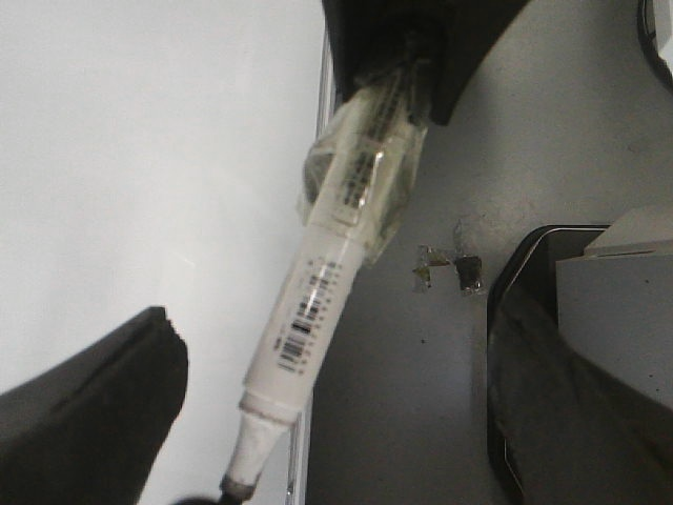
The distance between the camera and pixel x=345, y=143 comes out to twelve centimetres.
The distance between the camera and pixel x=149, y=207 comes out to thirty-one centimetres.
The distance between the camera and pixel x=644, y=468 comes out to six centimetres.
The distance between the camera and pixel x=548, y=139 comes out to one hundred ten centimetres.
The distance between the camera and pixel x=80, y=476 comes out to seven centimetres.
